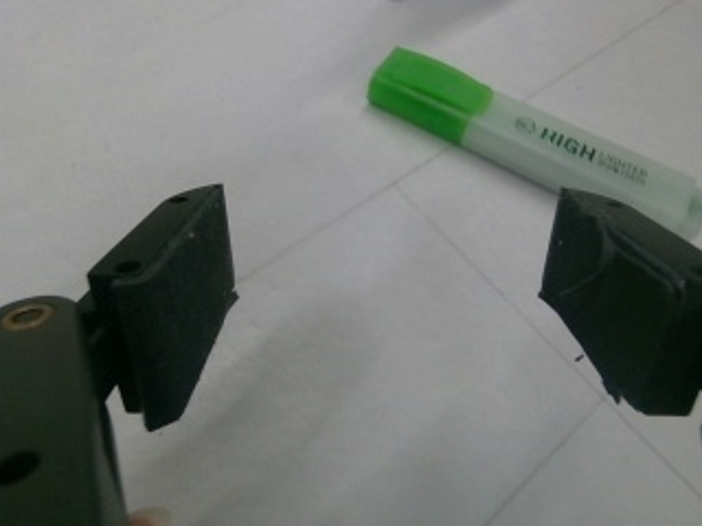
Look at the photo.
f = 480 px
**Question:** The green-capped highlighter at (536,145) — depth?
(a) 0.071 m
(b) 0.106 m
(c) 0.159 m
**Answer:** c

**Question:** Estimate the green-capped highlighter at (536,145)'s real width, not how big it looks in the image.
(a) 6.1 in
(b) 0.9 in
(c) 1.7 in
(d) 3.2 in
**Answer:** b

